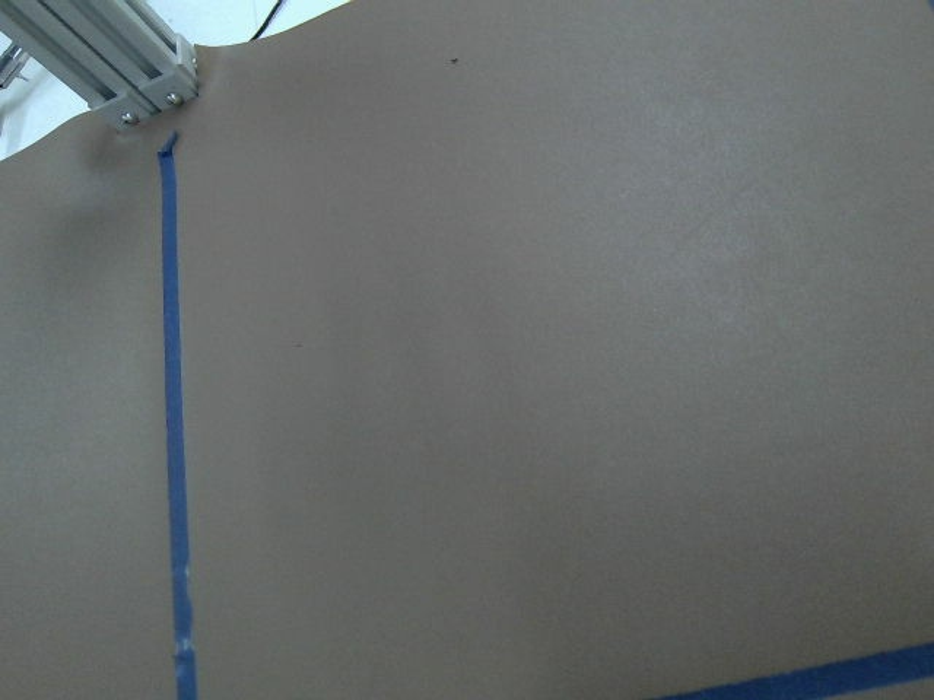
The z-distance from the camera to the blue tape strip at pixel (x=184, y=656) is 300 mm.
